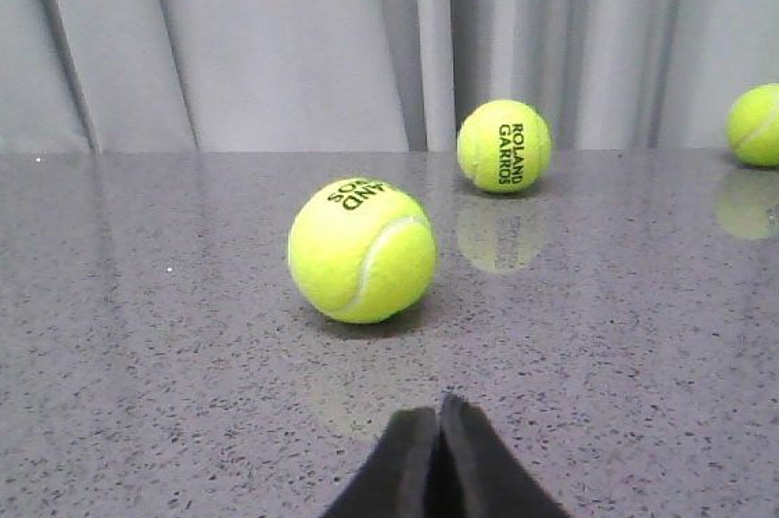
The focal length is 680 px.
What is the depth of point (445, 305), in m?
0.347
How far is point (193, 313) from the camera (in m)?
0.343
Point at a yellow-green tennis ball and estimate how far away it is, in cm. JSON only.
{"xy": [505, 146], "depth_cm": 48.3}
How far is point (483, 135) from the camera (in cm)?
48.8
